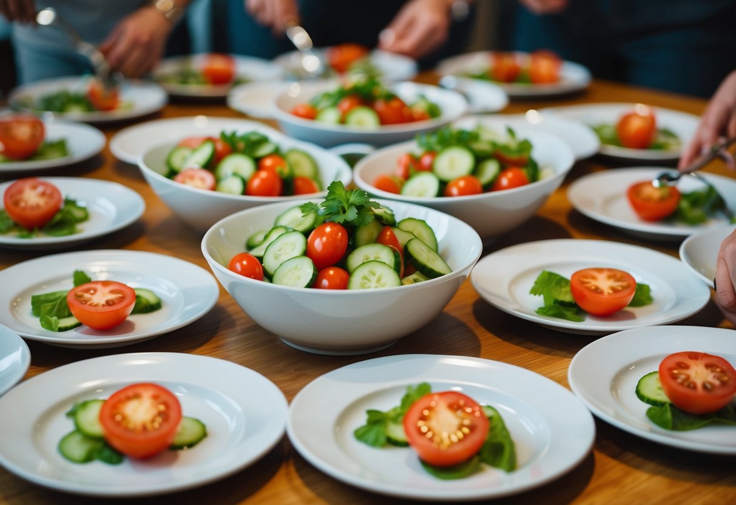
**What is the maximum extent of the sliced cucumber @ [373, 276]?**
4 cm

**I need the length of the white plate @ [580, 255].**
24 cm

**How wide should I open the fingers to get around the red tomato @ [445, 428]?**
6 cm

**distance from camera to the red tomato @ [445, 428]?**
85 cm

